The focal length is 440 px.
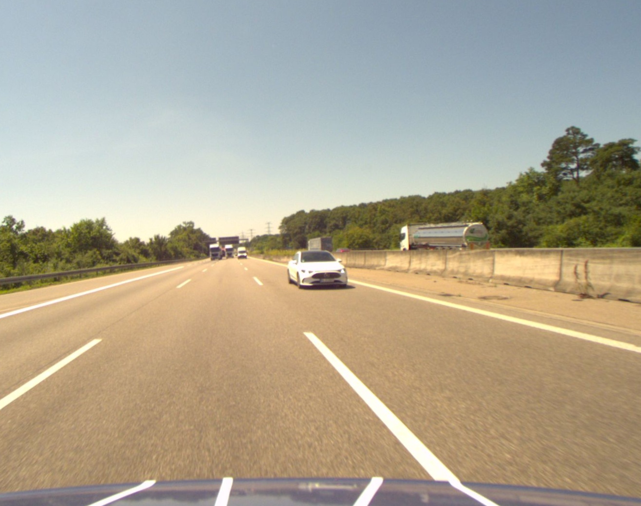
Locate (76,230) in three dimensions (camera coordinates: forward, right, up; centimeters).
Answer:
(4621, -2840, 263)

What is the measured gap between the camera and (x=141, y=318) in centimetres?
1064

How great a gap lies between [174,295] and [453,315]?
32.2 feet

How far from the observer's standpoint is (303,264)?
2100cm

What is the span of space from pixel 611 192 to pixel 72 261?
54.4 m

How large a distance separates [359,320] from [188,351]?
446 centimetres

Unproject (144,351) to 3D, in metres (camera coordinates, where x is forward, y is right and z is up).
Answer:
(7.01, -3.04, -1.67)

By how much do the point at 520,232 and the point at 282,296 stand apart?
5042 centimetres

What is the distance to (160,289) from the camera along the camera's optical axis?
1928cm

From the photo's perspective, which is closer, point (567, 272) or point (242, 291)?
point (567, 272)

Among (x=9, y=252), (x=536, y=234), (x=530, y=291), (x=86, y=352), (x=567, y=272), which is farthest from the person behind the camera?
(x=536, y=234)

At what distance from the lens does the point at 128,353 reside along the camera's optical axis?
6838mm

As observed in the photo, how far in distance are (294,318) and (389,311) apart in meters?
2.48

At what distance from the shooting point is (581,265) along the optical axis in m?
13.1

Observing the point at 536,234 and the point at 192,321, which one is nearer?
the point at 192,321

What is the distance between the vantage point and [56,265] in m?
32.1

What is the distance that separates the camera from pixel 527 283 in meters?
15.2

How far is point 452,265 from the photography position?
2016cm

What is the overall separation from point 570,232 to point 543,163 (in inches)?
1789

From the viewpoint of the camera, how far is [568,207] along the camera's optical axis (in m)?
56.1

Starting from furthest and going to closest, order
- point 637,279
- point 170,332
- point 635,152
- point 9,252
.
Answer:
point 635,152
point 9,252
point 637,279
point 170,332

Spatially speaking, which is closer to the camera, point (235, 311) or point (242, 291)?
point (235, 311)

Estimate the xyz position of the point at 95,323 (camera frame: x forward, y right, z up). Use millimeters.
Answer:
(9968, -5601, -1734)
